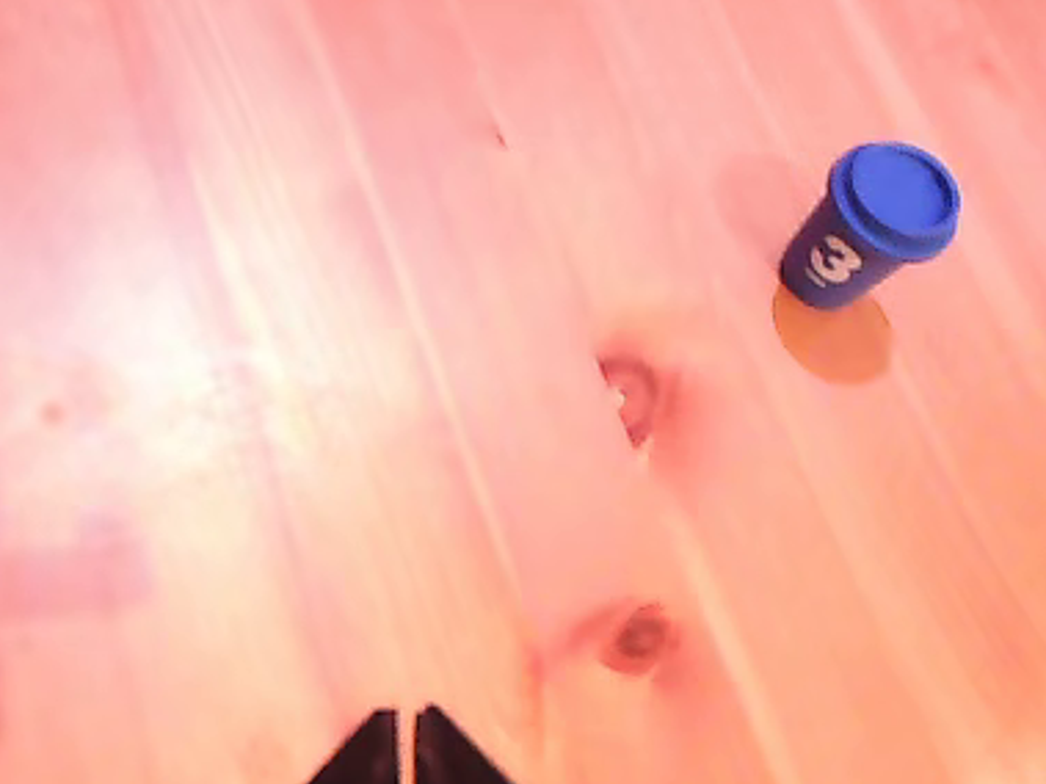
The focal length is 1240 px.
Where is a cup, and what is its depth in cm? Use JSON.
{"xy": [887, 213], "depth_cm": 32.5}
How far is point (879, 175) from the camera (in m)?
0.33
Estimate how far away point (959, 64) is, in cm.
41.9
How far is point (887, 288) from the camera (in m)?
0.37
